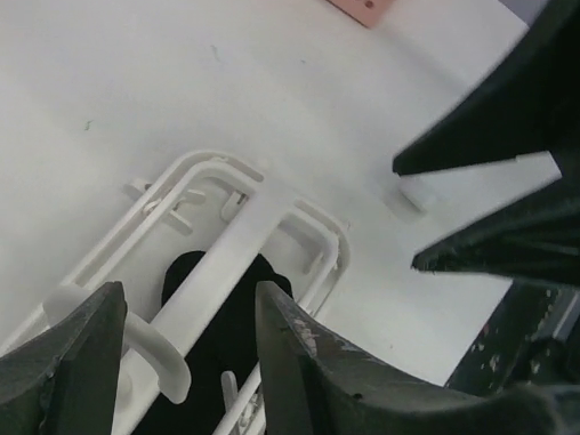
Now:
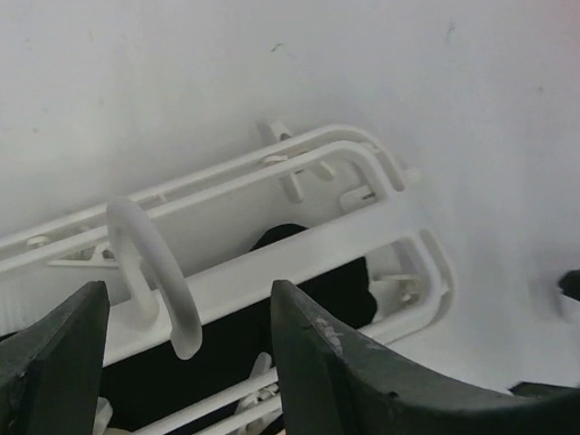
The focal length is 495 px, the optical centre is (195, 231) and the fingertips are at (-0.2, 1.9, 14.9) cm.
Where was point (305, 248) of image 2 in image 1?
[215, 267]
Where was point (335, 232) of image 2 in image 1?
[229, 242]
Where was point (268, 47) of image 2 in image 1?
[82, 127]
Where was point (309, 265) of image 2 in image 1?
[226, 276]
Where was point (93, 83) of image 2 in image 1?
out of view
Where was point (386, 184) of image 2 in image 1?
[248, 181]
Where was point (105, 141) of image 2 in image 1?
out of view
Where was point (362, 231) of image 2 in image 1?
[249, 230]
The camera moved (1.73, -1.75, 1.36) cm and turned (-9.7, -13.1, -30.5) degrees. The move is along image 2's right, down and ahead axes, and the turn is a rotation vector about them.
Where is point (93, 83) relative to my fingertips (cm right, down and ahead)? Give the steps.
Match in image 1: out of view, so can't triangulate
Depth ≈ 30.6 cm
Right of the camera = (x − centre x) × depth ÷ focal length = (93 − 195) × 30.6 ÷ 495 = -6.3 cm
Down from the camera = (y − centre y) × depth ÷ focal length = (83 − 231) × 30.6 ÷ 495 = -9.1 cm
From the fingertips = (right, down, depth) − fingertips = (-6.3, -9.1, 30.6) − (-0.2, 1.9, 14.9) = (-6.1, -11.0, 15.7) cm
If I closed now, would that point be between the fingertips? no
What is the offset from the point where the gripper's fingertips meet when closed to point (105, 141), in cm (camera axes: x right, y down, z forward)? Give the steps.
Match in image 1: out of view, so can't triangulate
Depth ≈ 30.3 cm
Right of the camera = (x − centre x) × depth ÷ focal length = (105 − 195) × 30.3 ÷ 495 = -5.5 cm
Down from the camera = (y − centre y) × depth ÷ focal length = (141 − 231) × 30.3 ÷ 495 = -5.5 cm
From the fingertips = (right, down, depth) − fingertips = (-5.5, -5.5, 30.3) − (-0.2, 1.9, 14.9) = (-5.3, -7.4, 15.4) cm
If I closed now, would that point be between the fingertips? no
